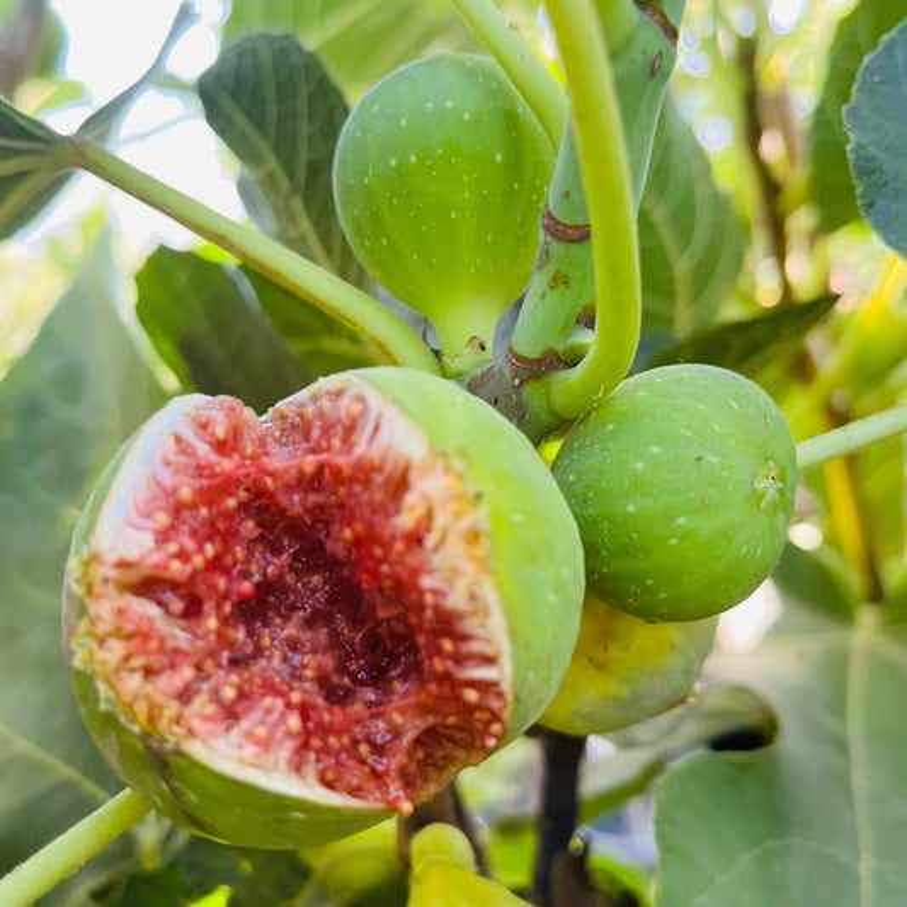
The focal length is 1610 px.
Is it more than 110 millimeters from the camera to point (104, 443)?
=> yes
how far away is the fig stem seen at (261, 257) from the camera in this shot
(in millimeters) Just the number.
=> 174
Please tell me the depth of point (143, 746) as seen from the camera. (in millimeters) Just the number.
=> 144
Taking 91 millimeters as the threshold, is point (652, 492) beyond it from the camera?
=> yes
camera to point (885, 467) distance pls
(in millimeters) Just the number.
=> 256
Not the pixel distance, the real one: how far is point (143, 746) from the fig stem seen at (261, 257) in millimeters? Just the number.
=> 57
